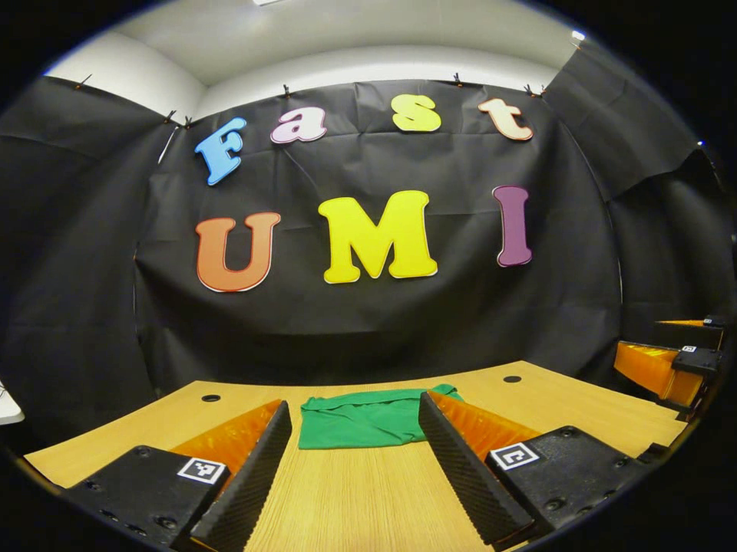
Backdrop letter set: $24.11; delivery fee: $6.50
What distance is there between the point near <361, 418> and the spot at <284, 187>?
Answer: 32.3 in
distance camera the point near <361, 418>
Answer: 17.6 in
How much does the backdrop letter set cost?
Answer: $24.11
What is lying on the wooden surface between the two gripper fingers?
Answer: A folded green cloth
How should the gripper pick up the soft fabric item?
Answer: Pinch an edge and lift gently
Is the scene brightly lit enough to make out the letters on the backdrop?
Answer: Yes, they're clearly visible
